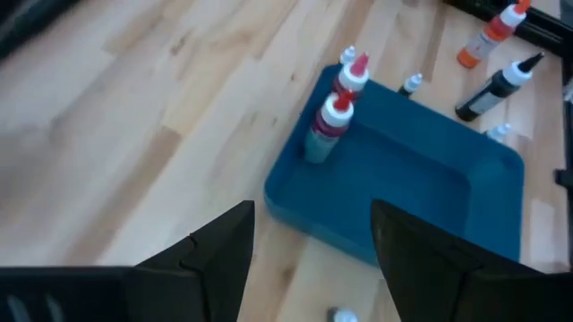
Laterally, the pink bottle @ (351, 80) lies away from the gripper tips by 2.0 inches to the right.
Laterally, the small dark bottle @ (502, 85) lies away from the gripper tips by 10.3 inches to the right.
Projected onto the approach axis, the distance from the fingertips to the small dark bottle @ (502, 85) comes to 11.1 inches.
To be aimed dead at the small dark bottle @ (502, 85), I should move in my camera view up.
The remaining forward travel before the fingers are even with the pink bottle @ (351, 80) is 8.1 inches.
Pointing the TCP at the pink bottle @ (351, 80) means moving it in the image up.
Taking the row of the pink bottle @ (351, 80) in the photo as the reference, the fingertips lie below it.
